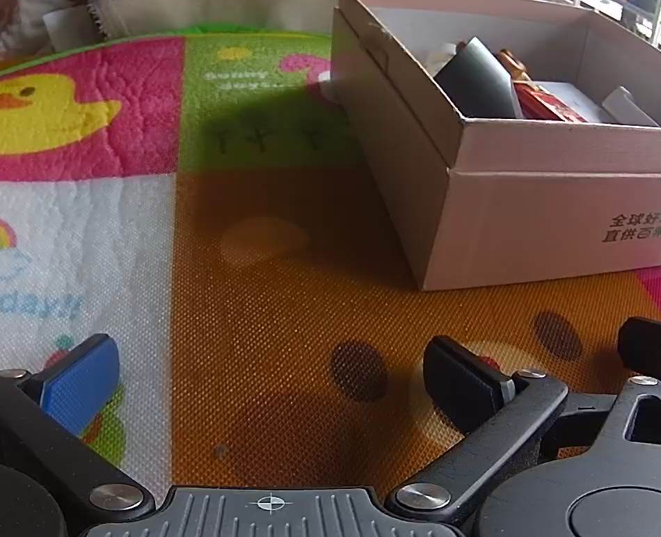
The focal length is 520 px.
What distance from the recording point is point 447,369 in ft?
0.41

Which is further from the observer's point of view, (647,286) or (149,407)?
(647,286)

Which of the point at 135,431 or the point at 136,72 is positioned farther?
the point at 136,72

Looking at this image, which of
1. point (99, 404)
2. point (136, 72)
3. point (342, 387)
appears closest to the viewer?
point (99, 404)

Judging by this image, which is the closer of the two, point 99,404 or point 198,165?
point 99,404

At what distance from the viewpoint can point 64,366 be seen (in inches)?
4.25

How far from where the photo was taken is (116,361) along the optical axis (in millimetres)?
139

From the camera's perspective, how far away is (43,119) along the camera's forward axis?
0.26m

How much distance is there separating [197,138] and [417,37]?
159 millimetres

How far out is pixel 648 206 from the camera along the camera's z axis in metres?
0.18

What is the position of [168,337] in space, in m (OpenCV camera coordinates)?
(-0.052, 0.023, 0.161)

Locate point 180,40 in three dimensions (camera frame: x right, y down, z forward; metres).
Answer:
(-0.112, -0.174, 0.359)

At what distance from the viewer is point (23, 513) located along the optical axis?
5.2 cm

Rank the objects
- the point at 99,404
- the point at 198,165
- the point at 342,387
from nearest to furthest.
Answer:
the point at 99,404 < the point at 342,387 < the point at 198,165

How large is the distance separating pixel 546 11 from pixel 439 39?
0.282 ft

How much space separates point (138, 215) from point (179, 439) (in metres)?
0.11

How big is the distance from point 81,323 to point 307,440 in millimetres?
85

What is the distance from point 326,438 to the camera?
14.0 cm

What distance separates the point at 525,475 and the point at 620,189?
0.453ft

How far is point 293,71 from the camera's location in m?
0.33

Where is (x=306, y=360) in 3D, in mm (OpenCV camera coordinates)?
(-7, 29, 160)

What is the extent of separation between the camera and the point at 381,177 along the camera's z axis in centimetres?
22.3

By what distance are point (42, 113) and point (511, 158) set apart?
26.7 centimetres
